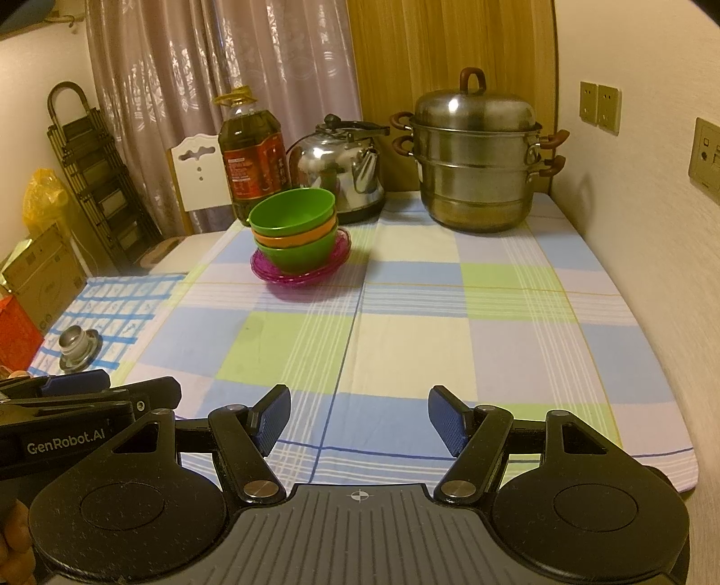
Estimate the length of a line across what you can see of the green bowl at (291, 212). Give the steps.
Physical size ≈ 15.1 cm
Opposite edges: (249, 221), (335, 202)
Apparent size = sqrt((335 - 249)^2 + (221 - 202)^2) = 88 px
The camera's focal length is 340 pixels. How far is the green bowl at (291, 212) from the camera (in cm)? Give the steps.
Depth = focal length * physical size / apparent size = 340 * 15.1 / 88 = 58.3 cm
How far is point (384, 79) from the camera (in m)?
0.68
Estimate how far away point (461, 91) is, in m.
0.52
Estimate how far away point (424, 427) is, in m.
0.35
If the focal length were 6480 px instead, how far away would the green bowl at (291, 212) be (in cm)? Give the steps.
Depth = focal length * physical size / apparent size = 6480 * 15.1 / 88 = 1111.9 cm
